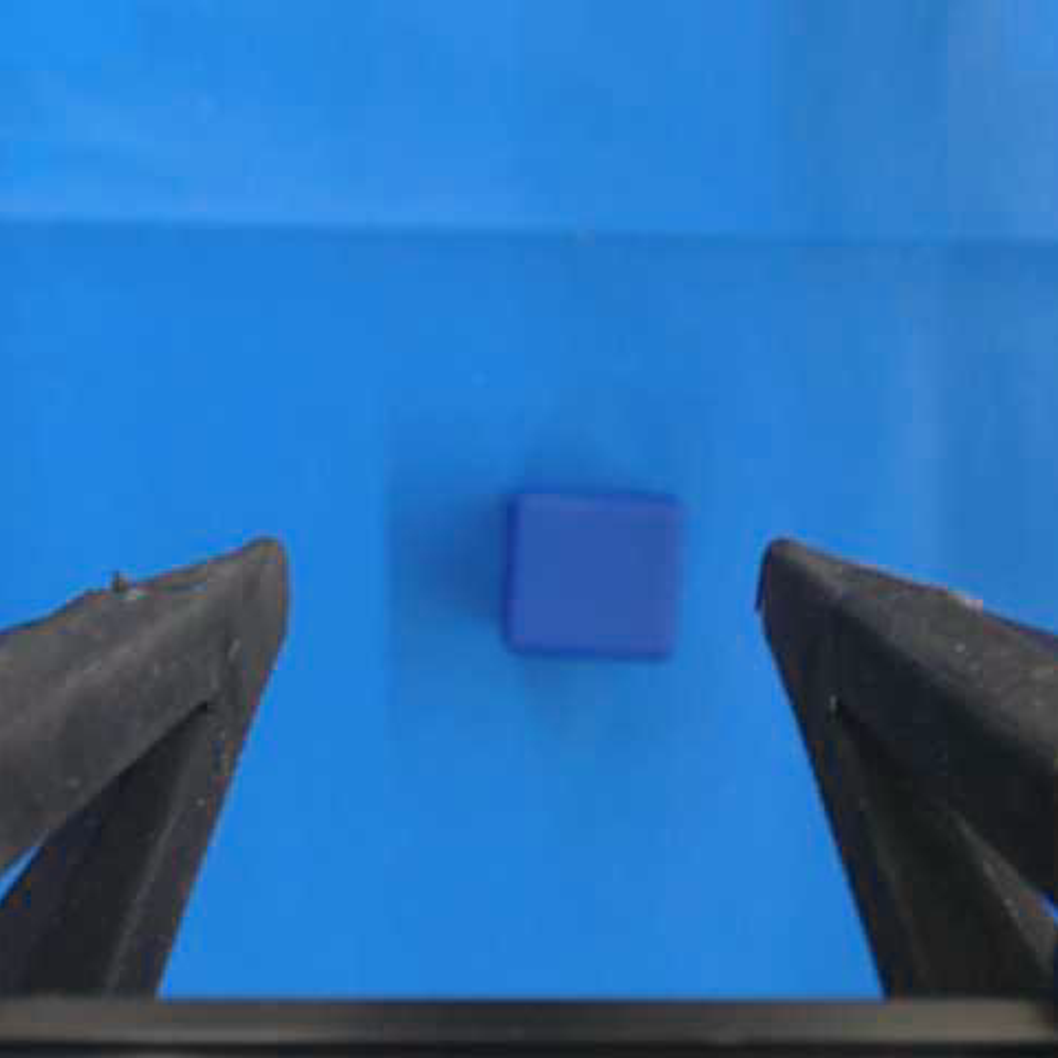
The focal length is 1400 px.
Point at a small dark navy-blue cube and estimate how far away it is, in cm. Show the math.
Position in the image: (594, 571)
Opposite edges: (504, 571), (682, 577)
Size in pixels = sqrt((682 - 504)^2 + (577 - 571)^2) = 178 px
Actual size ≈ 4.1 cm
Distance from the camera = focal length * actual size / size in pixels = 1400 * 4.1 / 178 = 32.2 cm
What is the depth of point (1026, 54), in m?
0.355
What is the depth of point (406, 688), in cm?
35.8
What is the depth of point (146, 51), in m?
0.350
